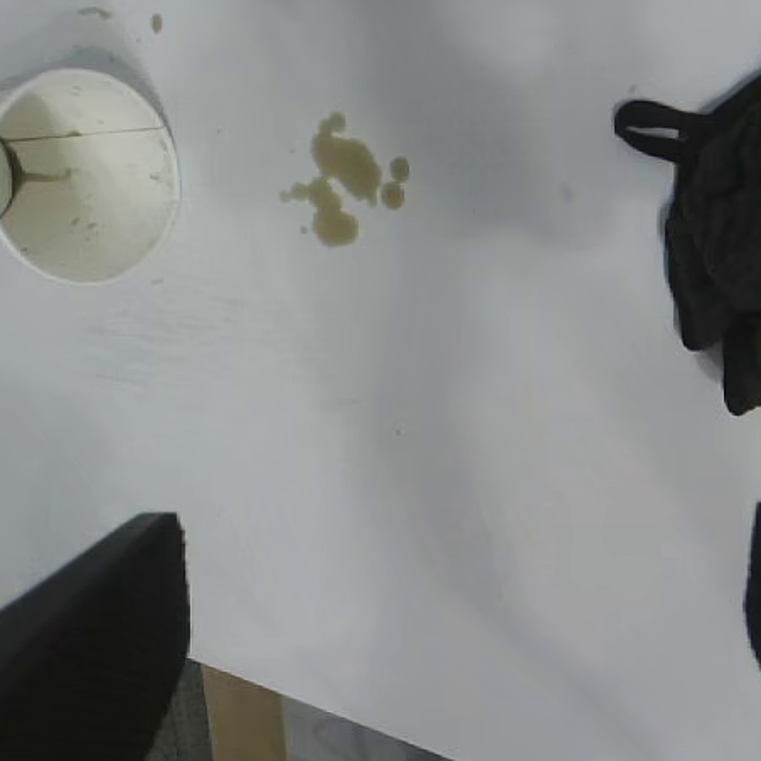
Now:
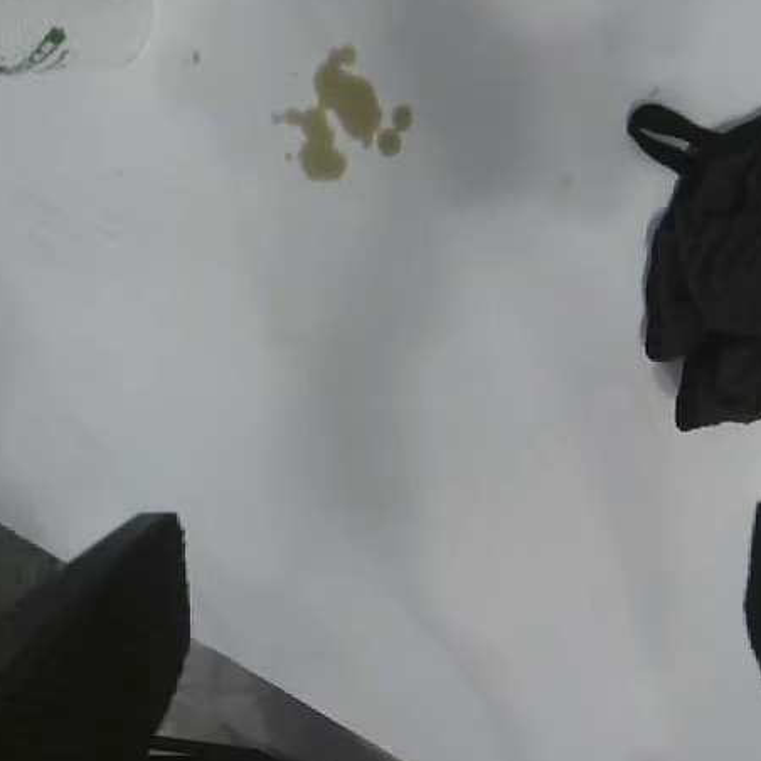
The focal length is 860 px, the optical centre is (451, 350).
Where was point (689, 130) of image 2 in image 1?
[675, 118]
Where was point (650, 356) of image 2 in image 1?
[688, 346]
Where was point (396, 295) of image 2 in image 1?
[431, 339]
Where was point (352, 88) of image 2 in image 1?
[348, 152]
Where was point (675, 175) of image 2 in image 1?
[672, 165]
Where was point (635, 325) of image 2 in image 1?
[668, 320]
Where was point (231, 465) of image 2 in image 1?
[313, 534]
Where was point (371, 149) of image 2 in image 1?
[377, 205]
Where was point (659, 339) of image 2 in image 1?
[692, 329]
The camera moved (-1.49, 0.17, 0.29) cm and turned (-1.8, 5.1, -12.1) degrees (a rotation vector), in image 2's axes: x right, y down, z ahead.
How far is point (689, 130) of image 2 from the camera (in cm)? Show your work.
Same point in image 1: (675, 118)
Lens distortion: small
With the camera's turn undone = (675, 118) rotated by (1.8, -5.1, 12.1) degrees = (642, 138)
Shift in x = 642 − 689 = -47 px
Pixels from centre = 642 − 451 = 191 px
Depth = (focal length × move right − pixels from centre × move ahead) ÷ shift = (860 × (-1.49) − 191 × 0.29) ÷ (-47) = (-1281.4 − 55.39) ÷ (-47) = -1336.79 ÷ (-47) = 28.4 cm
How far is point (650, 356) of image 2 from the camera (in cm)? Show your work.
Same point in image 1: (688, 346)
Lens distortion: small
With the camera's turn undone = (688, 346) rotated by (1.8, -5.1, 12.1) degrees = (606, 360)
Shift in x = 606 − 650 = -44 px
Pixels from centre = 606 − 451 = 155 px
Depth = (focal length × move right − pixels from centre × move ahead) ÷ shift = (860 × (-1.49) − 155 × 0.29) ÷ (-44) = (-1281.4 − 44.95) ÷ (-44) = -1326.35 ÷ (-44) = 30.1 cm
